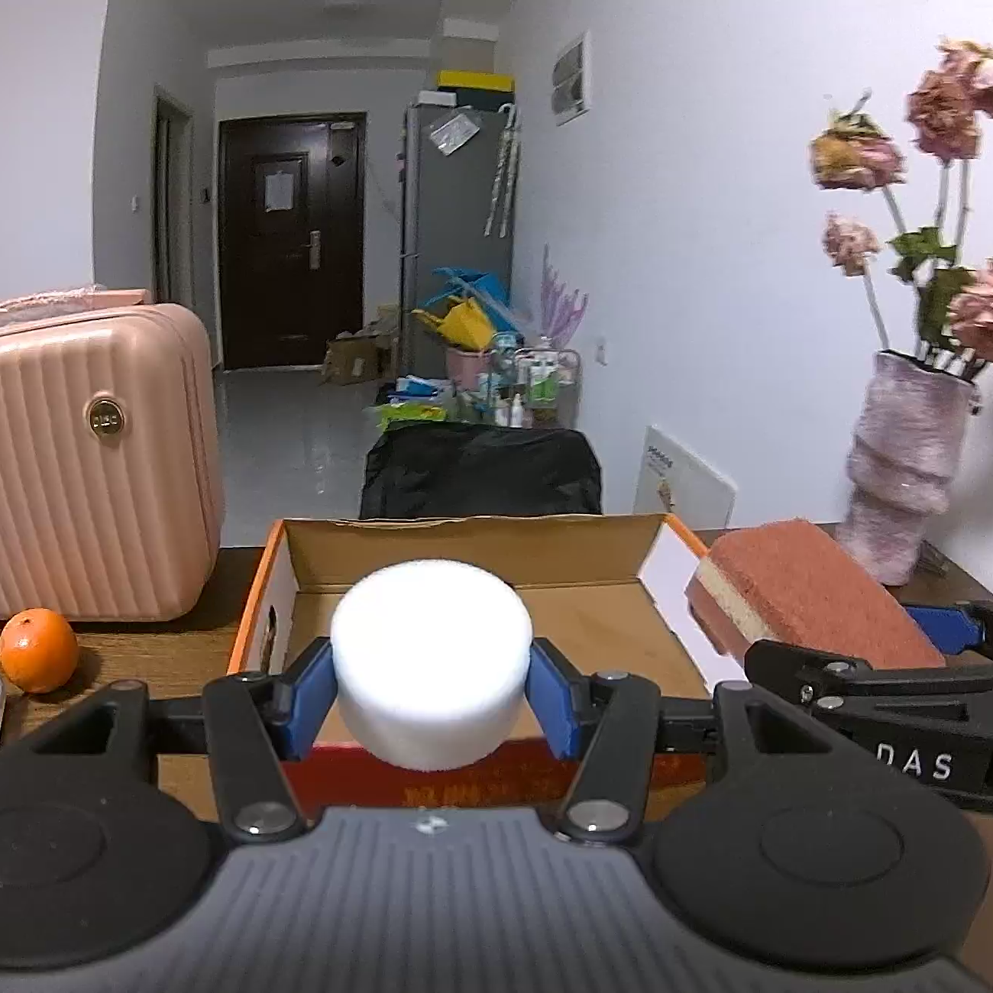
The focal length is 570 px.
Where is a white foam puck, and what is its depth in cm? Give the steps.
Pixel: (431, 661)
Endpoints: (334, 665), (528, 665)
Size in the image = 528 - 334 = 194 px
True size: about 4.8 cm
Distance = focal length * true size / size in the image = 570 * 4.8 / 194 = 14.1 cm
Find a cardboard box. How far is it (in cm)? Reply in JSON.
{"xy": [590, 535], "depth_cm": 46.3}
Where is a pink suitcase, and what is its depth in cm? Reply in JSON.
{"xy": [40, 467], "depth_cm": 32.4}
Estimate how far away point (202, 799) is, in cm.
27.5
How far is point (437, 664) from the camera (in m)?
0.14
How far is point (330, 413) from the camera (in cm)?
347.7
